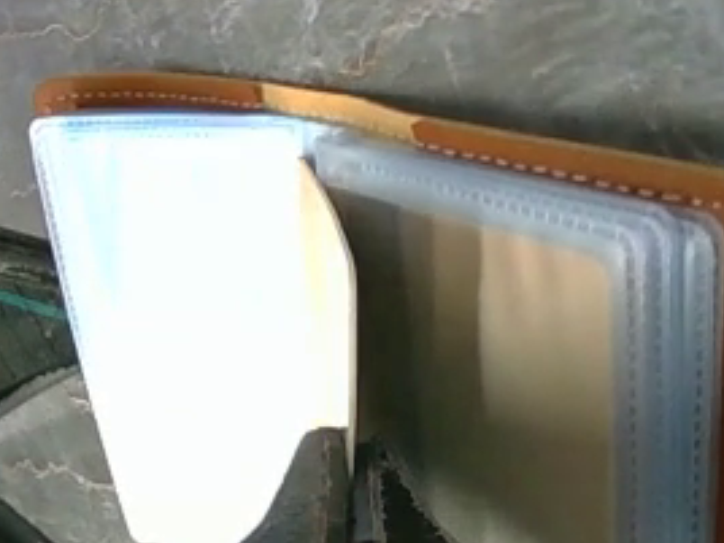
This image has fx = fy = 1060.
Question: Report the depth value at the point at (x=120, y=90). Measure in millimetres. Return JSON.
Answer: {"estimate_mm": 200}

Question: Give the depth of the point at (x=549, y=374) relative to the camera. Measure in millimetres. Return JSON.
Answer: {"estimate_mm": 123}

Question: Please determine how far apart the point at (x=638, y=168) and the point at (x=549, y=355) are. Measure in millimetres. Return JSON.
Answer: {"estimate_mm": 24}

